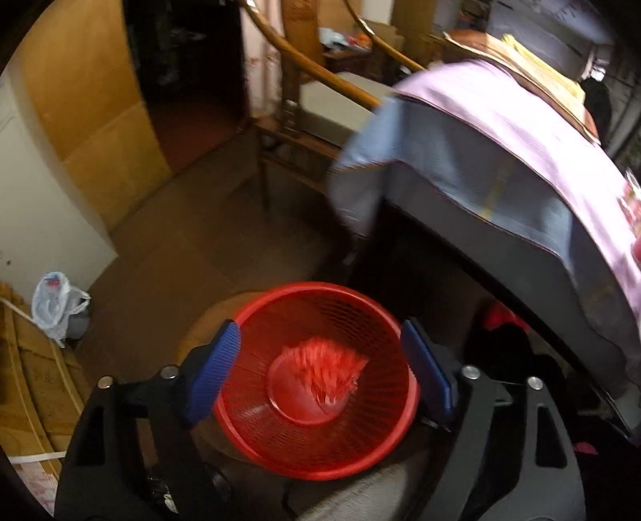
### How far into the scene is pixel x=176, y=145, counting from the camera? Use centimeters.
139.8

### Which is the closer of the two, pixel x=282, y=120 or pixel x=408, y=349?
pixel x=408, y=349

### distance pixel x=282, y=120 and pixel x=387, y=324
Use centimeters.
62.3

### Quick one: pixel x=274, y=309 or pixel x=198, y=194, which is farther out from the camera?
pixel x=198, y=194

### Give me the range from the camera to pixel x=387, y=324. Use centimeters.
25.0

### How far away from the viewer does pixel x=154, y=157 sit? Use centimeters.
106.9

